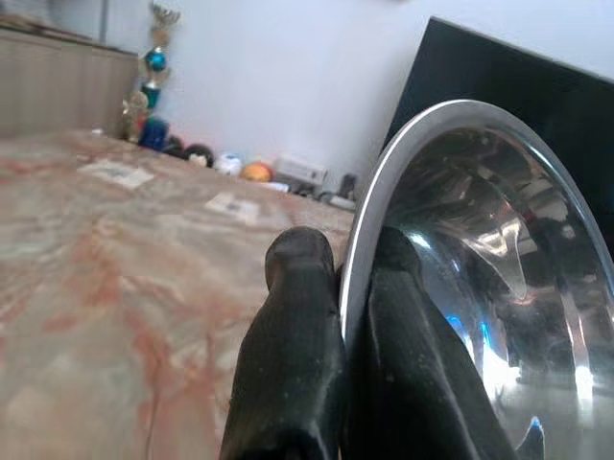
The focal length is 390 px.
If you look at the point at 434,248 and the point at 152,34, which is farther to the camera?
the point at 152,34

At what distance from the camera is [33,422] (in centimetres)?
24.6

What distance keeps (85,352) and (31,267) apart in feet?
0.445

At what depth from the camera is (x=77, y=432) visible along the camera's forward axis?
0.815 feet

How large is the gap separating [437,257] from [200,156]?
118.5 centimetres

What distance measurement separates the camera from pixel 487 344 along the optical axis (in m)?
0.161

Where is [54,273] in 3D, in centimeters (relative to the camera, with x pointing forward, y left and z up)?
(38.5, 25.4, -4.4)

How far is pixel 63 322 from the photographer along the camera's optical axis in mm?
330

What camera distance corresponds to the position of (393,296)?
0.223 feet

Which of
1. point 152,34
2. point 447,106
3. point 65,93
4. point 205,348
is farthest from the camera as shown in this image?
point 152,34

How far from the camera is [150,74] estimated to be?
1234 millimetres

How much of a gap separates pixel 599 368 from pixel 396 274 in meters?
0.135

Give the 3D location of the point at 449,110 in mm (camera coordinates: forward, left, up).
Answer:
(105, -39, 33)

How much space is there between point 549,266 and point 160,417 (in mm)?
267

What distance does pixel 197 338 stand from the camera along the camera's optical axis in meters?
0.362

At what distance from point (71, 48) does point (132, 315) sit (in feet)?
2.900

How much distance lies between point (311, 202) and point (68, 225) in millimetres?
517

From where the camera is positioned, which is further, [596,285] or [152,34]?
[152,34]

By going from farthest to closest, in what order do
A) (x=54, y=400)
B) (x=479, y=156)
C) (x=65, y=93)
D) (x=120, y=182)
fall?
(x=65, y=93)
(x=120, y=182)
(x=54, y=400)
(x=479, y=156)

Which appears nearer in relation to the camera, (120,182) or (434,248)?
(434,248)

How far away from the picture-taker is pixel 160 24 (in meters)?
1.192

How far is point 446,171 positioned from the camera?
5.28 inches

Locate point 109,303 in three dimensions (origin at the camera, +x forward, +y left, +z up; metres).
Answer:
(0.370, 0.190, -0.071)
